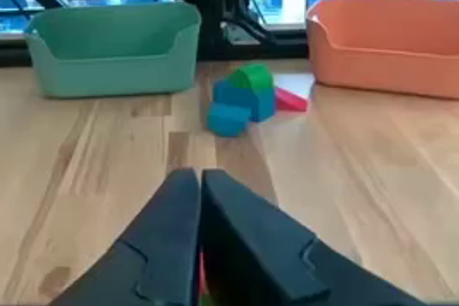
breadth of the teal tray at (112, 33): 0.184m
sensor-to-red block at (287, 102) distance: 0.589m
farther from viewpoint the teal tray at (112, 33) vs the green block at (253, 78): the teal tray
